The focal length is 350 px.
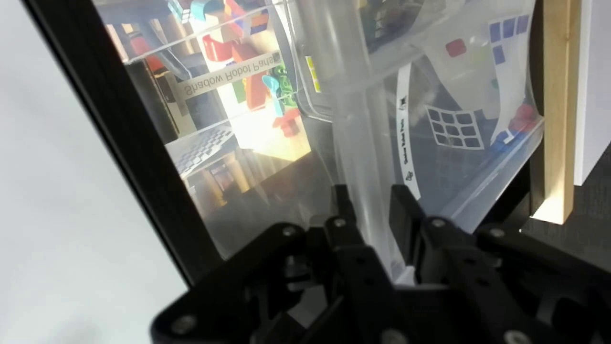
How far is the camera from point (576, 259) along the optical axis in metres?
0.11

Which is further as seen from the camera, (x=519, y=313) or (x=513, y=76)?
(x=513, y=76)

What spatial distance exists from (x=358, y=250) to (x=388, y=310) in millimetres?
27

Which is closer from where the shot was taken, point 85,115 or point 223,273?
point 223,273

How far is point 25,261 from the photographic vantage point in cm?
12.1

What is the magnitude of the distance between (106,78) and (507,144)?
0.33m

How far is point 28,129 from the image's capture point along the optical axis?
11.5 centimetres

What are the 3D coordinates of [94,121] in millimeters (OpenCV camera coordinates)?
(-76, -18, 125)

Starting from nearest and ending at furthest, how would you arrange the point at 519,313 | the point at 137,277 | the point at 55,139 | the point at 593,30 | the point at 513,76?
1. the point at 519,313
2. the point at 55,139
3. the point at 137,277
4. the point at 513,76
5. the point at 593,30

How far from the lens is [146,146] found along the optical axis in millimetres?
135

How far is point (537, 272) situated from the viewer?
107 mm

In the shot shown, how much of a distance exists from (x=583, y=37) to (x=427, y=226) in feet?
1.22

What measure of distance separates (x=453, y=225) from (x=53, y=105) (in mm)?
145

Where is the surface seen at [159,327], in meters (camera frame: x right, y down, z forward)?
(-0.033, 0.035, 0.079)

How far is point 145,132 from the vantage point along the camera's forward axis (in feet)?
0.44

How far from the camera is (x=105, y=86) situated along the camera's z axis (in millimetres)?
123

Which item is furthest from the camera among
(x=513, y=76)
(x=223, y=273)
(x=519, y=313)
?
(x=513, y=76)

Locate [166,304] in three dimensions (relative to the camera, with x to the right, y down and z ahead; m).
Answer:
(-0.062, 0.058, 0.155)

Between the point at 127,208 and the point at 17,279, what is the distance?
0.133 ft

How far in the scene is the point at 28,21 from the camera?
11.0 cm

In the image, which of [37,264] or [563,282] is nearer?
[563,282]

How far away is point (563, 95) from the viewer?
363 mm

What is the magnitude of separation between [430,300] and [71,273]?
126 millimetres
